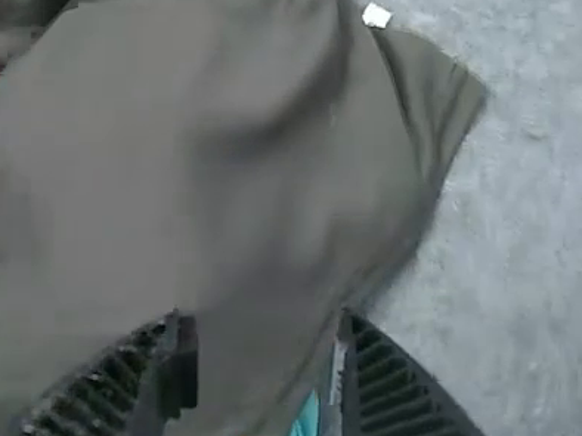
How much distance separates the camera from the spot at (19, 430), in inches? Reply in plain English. The camera is 3.6 in from the spot at (19, 430).
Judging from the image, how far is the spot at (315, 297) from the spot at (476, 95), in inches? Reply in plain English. approx 5.5 in
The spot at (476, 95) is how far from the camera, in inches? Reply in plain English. 13.9 in from the camera.
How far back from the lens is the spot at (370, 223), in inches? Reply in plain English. 12.6 in from the camera.
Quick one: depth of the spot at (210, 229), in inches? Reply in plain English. It's about 10.6 in away.
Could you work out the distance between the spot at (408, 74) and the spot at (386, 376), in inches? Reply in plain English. Straight line: 10.4 in.
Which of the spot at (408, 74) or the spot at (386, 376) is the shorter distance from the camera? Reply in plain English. The spot at (386, 376).
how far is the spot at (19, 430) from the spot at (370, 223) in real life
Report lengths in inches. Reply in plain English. Best guess: 9.5 in.
